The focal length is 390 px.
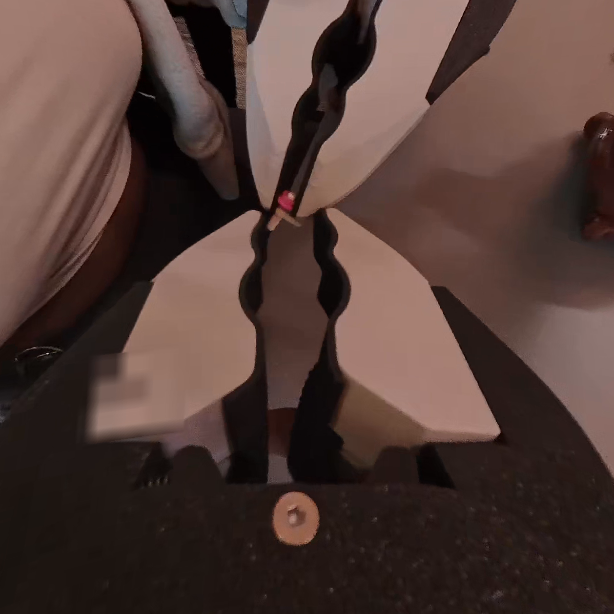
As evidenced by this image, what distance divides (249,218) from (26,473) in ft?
0.254

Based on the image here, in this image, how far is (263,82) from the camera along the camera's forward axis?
0.118 meters

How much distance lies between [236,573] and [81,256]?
0.240m

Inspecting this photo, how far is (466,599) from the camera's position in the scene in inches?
1.93

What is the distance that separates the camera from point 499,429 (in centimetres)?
6.8

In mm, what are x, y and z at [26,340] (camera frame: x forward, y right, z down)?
(254, -180, 18)

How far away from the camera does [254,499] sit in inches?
2.19

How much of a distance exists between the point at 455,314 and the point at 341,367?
0.030m

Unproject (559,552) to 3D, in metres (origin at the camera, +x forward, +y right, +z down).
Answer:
(0.056, 0.032, 0.030)

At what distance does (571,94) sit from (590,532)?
0.244 metres

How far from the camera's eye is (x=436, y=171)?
0.211m

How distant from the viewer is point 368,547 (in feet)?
0.171

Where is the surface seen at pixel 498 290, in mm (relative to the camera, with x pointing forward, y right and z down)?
(192, 91, -11)

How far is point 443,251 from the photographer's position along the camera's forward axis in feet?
0.655

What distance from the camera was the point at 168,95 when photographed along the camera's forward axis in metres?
0.239

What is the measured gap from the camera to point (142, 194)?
29.4 centimetres
